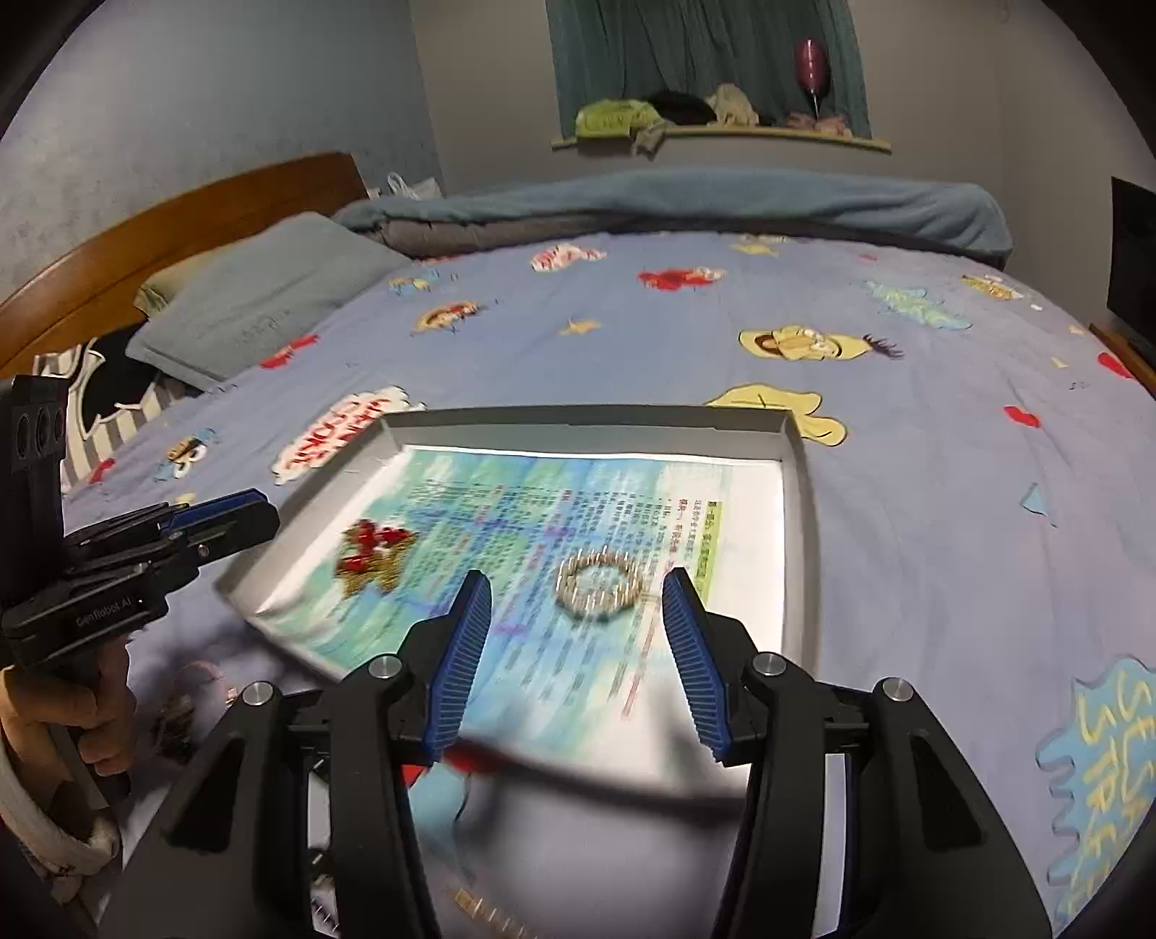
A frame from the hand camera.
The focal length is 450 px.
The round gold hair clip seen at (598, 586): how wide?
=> 0.042 m.
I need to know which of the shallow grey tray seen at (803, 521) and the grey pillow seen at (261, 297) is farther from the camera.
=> The grey pillow.
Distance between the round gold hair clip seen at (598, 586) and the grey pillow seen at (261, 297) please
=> 0.976 m.
